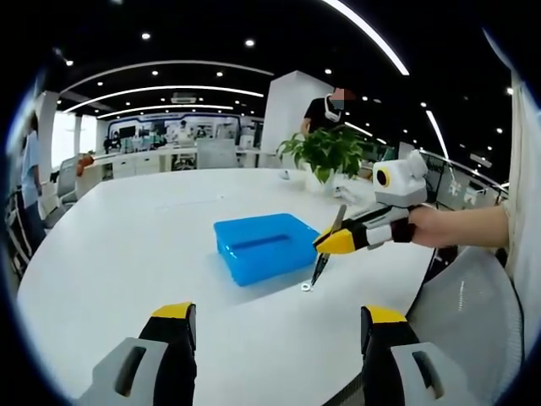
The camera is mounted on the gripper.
Please tell me the depth of the tweezers located at 321,266 as seen from the camera.
[1] 43.7 centimetres
[2] 23.7 centimetres
2
Find the depth of pixel 358,330.
[1] 39.7 centimetres
[2] 19.3 centimetres
2
farther from camera: pixel 271,337 than pixel 177,123?
[1] No
[2] Yes
1
Pixel 263,229 vs pixel 289,364: how much deeper into the scene is the first?
[1] 21.3 centimetres
[2] 44.4 centimetres
[3] 10.2 centimetres
1
